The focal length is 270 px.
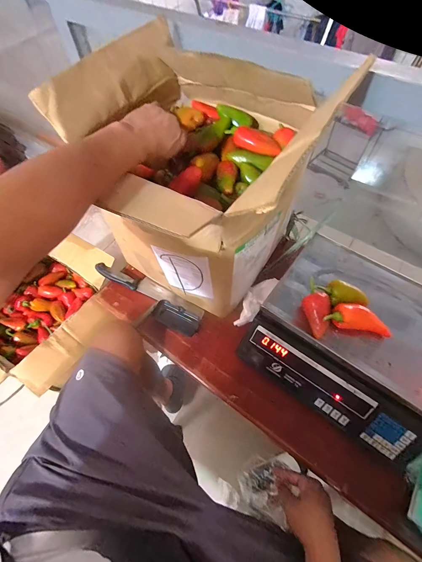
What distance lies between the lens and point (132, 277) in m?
0.678

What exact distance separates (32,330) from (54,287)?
15.5cm

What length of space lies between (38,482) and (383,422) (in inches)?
22.07

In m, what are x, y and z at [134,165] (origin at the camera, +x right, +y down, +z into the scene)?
(-0.105, -0.158, 0.365)

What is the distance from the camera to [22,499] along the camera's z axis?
1.258 feet

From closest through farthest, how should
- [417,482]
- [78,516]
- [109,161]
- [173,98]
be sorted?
[109,161], [78,516], [417,482], [173,98]

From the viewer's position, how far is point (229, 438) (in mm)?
809

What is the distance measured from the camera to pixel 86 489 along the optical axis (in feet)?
1.280

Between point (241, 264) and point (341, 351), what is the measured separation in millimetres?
240

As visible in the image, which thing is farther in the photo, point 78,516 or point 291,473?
point 291,473

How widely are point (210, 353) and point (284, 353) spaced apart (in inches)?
6.12

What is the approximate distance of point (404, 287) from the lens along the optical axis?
547 millimetres

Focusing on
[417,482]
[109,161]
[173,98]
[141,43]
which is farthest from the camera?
[173,98]

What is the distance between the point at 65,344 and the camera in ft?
2.403

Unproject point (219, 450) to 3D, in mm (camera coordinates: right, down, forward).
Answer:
(25, 507, 800)

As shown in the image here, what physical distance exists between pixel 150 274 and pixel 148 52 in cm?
43.9

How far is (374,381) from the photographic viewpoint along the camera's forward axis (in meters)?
0.459

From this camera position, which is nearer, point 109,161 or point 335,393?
point 109,161

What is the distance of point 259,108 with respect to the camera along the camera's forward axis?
52.7cm

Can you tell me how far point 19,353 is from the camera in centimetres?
77.9

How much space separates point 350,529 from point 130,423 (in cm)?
43.5

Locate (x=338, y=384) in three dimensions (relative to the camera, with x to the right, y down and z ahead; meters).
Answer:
(0.232, 0.189, 0.488)

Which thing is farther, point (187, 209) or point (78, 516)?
point (78, 516)
